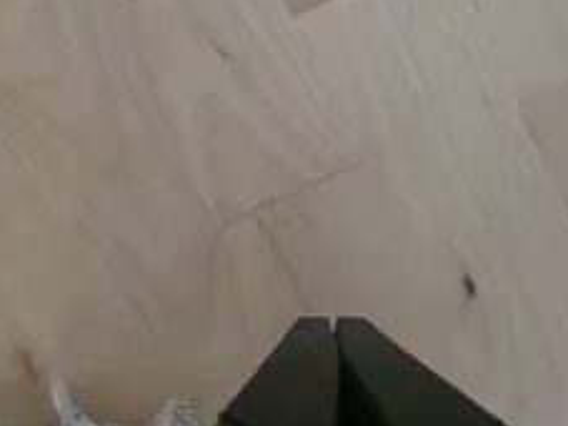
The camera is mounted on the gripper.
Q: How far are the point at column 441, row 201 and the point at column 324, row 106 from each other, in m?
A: about 0.044 meters
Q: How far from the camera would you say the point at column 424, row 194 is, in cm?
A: about 23.8 centimeters
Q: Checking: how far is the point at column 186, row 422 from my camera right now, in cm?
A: about 23.9 centimeters
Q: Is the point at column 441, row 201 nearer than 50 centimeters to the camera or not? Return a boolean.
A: true
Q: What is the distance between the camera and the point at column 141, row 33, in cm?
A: about 24.0 centimeters
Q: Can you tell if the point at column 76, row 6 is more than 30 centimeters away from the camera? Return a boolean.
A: false
